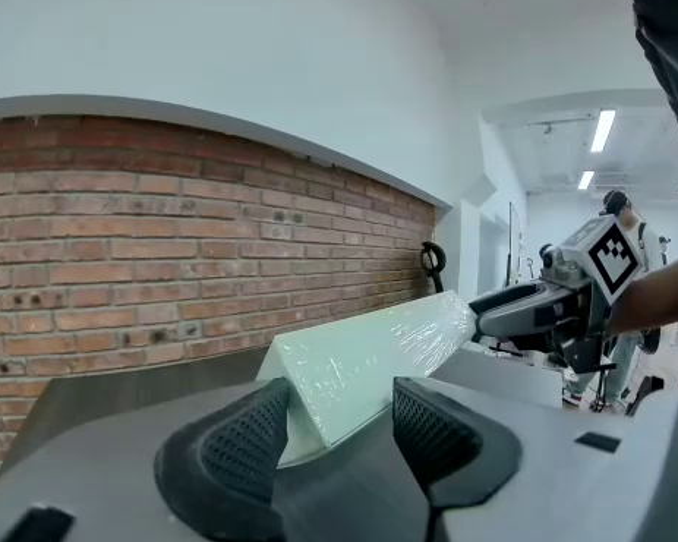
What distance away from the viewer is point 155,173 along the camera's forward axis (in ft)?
1.558

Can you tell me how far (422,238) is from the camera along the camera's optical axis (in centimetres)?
135.7

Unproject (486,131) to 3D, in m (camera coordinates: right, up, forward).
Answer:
(1.082, 1.036, 1.275)

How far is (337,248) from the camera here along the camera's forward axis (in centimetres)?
91.2

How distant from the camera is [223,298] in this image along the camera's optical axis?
0.630m

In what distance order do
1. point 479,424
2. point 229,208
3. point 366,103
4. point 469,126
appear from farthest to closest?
point 469,126 → point 366,103 → point 229,208 → point 479,424

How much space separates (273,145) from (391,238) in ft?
2.407

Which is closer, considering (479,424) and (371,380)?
(479,424)

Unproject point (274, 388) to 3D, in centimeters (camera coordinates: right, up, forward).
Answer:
(-2.7, -4.9, 8.4)

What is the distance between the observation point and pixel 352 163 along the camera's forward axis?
0.793 meters

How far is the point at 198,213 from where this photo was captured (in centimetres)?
56.6

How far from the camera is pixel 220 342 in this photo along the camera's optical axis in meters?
0.627

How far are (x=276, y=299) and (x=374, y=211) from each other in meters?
0.625

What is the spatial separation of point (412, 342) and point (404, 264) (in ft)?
3.833

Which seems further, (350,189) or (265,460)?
(350,189)

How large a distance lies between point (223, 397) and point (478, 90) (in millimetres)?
2102

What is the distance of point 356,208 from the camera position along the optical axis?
0.964 metres

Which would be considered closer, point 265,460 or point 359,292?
point 265,460

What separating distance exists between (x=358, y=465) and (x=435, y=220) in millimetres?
1490

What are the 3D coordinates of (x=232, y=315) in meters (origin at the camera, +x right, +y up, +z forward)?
(-0.336, -0.140, 0.650)

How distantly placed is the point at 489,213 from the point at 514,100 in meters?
1.169

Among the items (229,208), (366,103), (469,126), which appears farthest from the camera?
(469,126)

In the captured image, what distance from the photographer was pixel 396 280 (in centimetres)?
119.6
